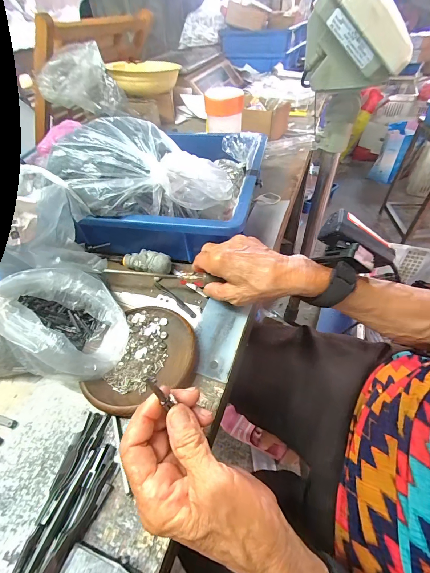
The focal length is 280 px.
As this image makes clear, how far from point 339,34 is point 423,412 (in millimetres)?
471

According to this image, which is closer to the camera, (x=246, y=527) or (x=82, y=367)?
(x=246, y=527)

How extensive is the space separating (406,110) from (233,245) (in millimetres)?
2251

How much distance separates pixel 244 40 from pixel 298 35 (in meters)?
0.235

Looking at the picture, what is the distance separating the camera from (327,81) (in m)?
0.434

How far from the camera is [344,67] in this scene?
405 millimetres

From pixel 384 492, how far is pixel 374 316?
0.501ft

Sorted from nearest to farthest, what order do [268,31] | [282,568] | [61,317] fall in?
[282,568] → [61,317] → [268,31]

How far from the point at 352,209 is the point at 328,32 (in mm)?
1312

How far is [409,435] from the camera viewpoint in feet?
0.739

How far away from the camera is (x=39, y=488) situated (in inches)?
8.63

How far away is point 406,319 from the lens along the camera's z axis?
10.83 inches

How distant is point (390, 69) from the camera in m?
0.377

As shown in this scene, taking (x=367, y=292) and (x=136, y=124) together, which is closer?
(x=367, y=292)

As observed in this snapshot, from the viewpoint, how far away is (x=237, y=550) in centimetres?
14.8

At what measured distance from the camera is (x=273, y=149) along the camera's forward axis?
1.971ft

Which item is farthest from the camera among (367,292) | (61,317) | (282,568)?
(61,317)

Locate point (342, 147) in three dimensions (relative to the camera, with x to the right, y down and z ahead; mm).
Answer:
(258, -282, 559)

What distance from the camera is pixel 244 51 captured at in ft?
3.648

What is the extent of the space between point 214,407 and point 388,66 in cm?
49.0

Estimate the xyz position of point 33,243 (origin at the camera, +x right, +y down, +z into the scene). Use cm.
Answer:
(-19.7, -4.7, 30.0)

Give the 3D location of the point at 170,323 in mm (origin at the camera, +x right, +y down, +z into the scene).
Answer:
(-49, 41, 305)
